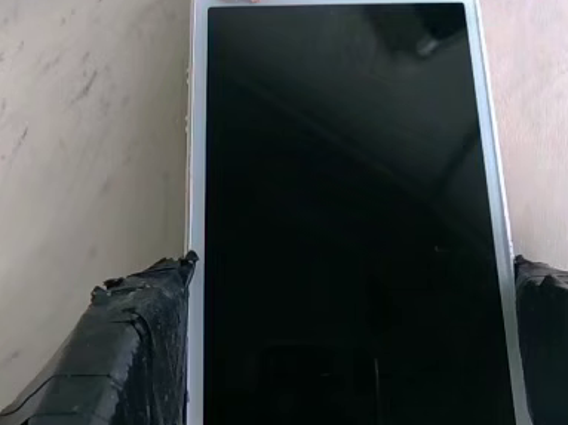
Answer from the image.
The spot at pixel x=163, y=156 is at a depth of 11.3 centimetres.
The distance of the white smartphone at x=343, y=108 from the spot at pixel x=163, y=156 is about 3.5 centimetres.
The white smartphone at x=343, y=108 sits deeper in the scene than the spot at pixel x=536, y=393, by 2.1 centimetres.
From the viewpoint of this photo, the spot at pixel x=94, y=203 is 11.0 centimetres away.
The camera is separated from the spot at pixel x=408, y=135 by 10.6 centimetres.
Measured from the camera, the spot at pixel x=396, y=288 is 9.6 centimetres away.
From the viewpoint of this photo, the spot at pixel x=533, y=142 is 11.5 centimetres away.
